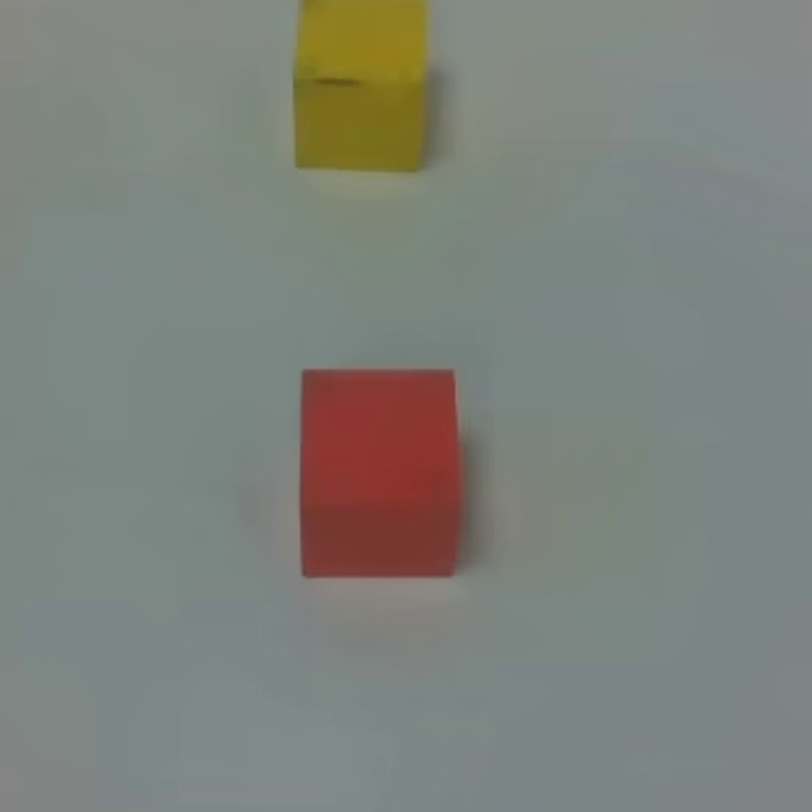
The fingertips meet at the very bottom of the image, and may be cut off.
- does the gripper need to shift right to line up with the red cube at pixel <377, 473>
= Yep
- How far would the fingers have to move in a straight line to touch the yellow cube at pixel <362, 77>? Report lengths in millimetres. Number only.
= 352
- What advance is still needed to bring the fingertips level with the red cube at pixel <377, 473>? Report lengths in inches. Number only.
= 9.1
